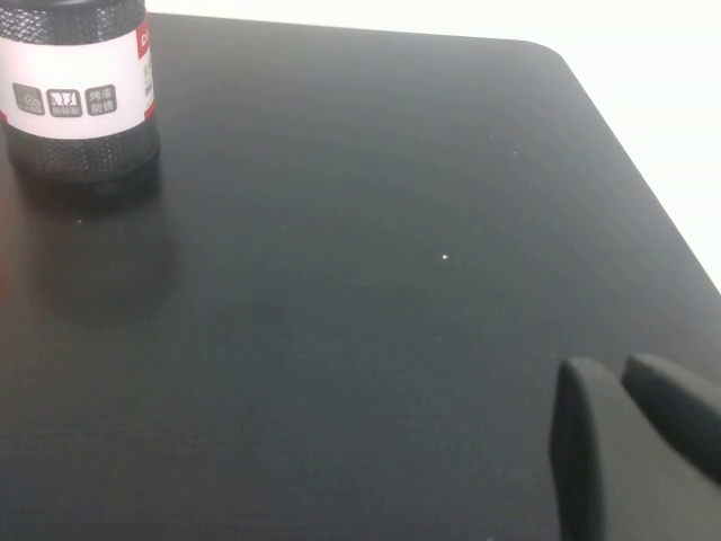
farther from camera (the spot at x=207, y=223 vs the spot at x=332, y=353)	spot at x=207, y=223
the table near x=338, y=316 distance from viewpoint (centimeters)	31.7
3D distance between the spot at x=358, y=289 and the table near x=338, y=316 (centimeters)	2.2
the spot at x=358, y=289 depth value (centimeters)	33.3
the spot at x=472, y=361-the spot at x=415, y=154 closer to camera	spot at x=472, y=361
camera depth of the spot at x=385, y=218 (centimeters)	38.0
